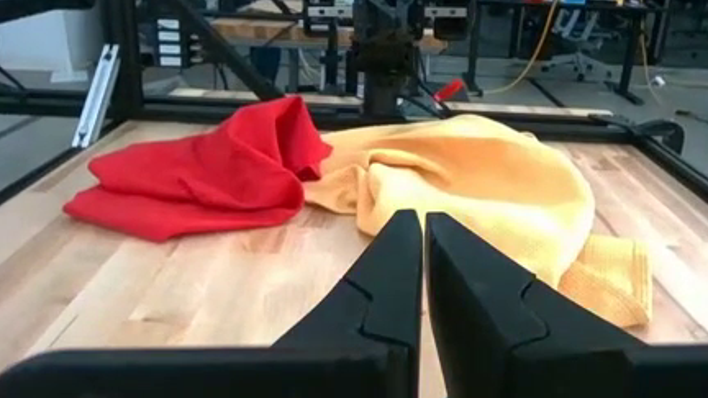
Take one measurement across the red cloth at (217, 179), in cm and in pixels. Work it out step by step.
Actual size ≈ 23.6 cm
Opposite edges: (94, 222), (324, 143)
Apparent size = √((324 − 94)² + (222 − 143)²) = 243 px
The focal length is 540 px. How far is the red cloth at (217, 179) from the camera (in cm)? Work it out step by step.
Distance = focal length × actual size ÷ apparent size = 540 × 23.6 ÷ 243 = 52.4 cm
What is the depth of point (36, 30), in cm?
390.3
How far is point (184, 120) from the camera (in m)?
0.770
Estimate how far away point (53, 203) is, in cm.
51.4
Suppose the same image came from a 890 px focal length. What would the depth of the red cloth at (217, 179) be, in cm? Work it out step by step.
Distance = focal length × actual size ÷ apparent size = 890 × 23.6 ÷ 243 = 86.4 cm
